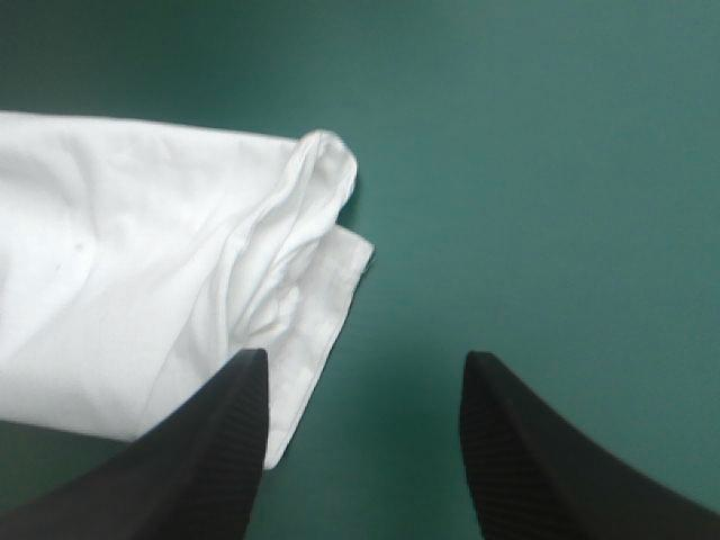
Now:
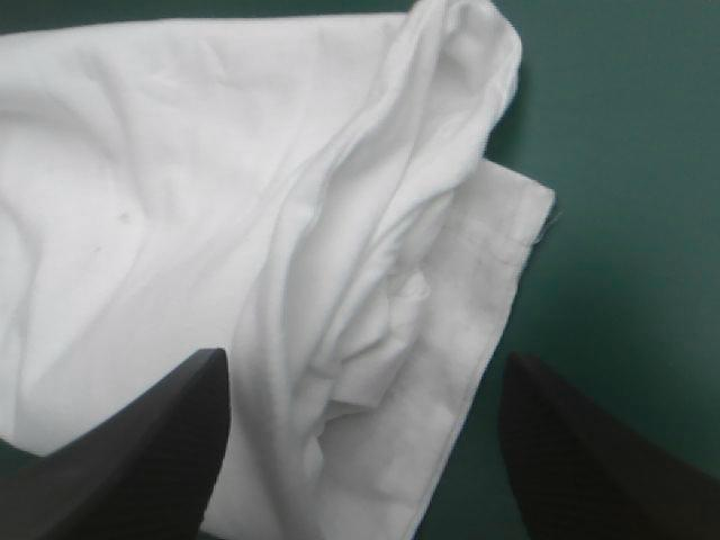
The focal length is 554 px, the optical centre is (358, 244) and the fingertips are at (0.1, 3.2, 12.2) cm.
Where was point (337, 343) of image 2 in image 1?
[248, 323]
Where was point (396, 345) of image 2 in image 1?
[281, 328]
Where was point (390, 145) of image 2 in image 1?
[286, 212]
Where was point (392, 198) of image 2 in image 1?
[285, 240]
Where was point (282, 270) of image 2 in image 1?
[224, 272]
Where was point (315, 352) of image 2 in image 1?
[235, 327]
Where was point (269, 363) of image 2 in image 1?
[215, 331]
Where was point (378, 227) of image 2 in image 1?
[277, 256]
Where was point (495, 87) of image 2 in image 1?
[342, 187]
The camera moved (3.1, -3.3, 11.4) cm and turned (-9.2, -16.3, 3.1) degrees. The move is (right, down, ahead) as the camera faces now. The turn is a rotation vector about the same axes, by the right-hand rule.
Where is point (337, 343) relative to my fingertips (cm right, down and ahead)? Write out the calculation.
Match in image 1: (248, 323)
Lens distortion: small
Corrected for the turn = (248, 323) rotated by (9.2, 16.3, -3.1) degrees = (410, 234)
Shift in y = 234 - 343 = -109 px
Pixels from centre = 234 - 244 = -10 px
Depth = (focal length * move down - pixels from centre * move ahead) / shift = (554 * (-3.3) - (-10) * 11.4) / (-109) = (-1828.2 - (-114)) / (-109) = -1714.2 / (-109) = 15.7 cm
Right of the camera = (x - centre x) * depth / focal length = (337 - 358) * 15.7 / 554 = -0.6 cm
Down from the camera = (y - centre y) * depth / focal length = (343 - 244) * 15.7 / 554 = 2.8 cm
From the fingertips = (right, down, depth) - fingertips = (-0.6, 2.8, 15.7) - (0.1, 3.2, 12.2) = (-0.7, -0.4, 3.5) cm
Would closing now pinch that exact spot? no
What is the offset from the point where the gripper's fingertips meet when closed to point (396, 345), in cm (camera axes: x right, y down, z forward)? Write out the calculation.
Match in image 1: (281, 328)
Lens distortion: small
Corrected for the turn = (281, 328) rotated by (9.2, 16.3, -3.1) degrees = (442, 238)
Shift in y = 238 - 345 = -107 px
Pixels from centre = 238 - 244 = -6 px
Depth = (focal length * move down - pixels from centre * move ahead) / shift = (554 * (-3.3) - (-6) * 11.4) / (-107) = (-1828.2 - (-68.4)) / (-107) = -1759.8 / (-107) = 16.4 cm
Right of the camera = (x - centre x) * depth / focal length = (396 - 358) * 16.4 / 554 = 1.1 cm
Down from the camera = (y - centre y) * depth / focal length = (345 - 244) * 16.4 / 554 = 3.0 cm
From the fingertips = (right, down, depth) - fingertips = (1.1, 3.0, 16.4) - (0.1, 3.2, 12.2) = (1.0, -0.2, 4.2) cm
Would closing now pinch that exact spot? no
